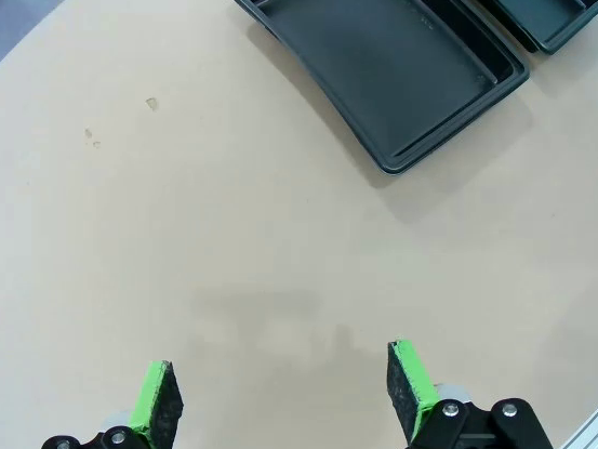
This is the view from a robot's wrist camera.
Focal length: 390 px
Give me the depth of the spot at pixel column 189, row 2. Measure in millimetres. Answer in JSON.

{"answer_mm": 284}

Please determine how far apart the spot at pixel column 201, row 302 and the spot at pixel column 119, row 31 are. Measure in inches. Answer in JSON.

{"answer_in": 9.4}

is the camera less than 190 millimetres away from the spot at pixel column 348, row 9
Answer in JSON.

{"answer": false}

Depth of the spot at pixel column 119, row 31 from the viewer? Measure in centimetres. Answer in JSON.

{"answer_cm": 28.5}

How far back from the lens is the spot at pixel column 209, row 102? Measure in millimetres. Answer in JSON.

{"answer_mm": 269}

